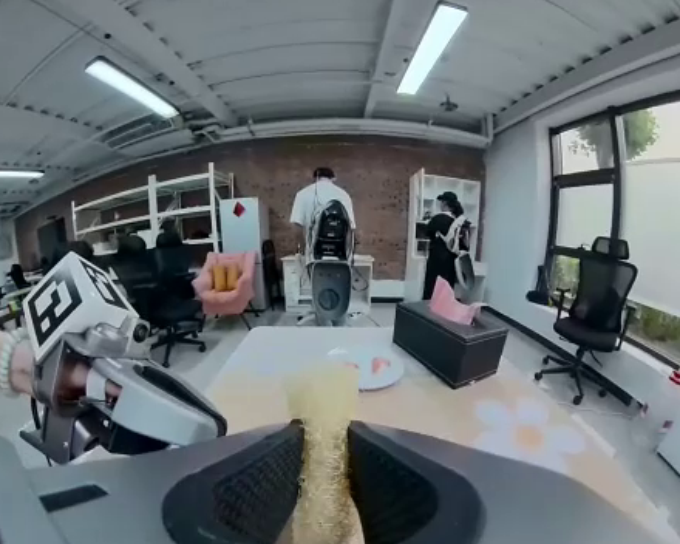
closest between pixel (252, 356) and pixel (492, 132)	pixel (252, 356)
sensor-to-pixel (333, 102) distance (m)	3.02
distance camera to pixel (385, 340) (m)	0.54
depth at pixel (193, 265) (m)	3.11
